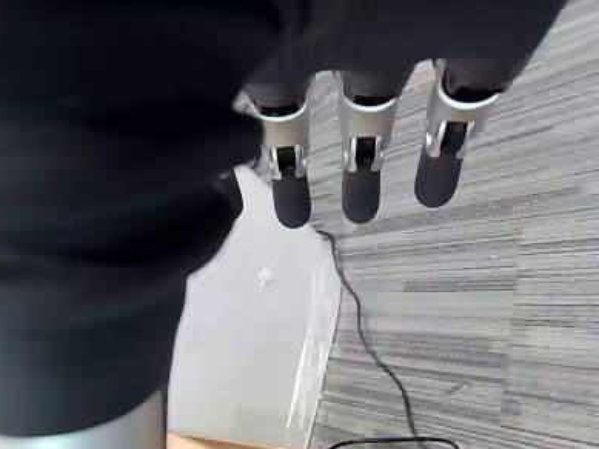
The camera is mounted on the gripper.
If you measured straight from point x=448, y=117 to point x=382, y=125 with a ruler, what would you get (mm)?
Straight line: 23 mm.

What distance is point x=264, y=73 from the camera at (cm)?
Approximately 7.0 cm.

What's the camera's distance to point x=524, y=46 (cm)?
About 10.0 cm from the camera.

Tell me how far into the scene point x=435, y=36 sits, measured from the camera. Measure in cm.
I'd say 8.8 cm.

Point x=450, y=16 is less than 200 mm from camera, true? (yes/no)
yes

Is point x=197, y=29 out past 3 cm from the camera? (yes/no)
yes

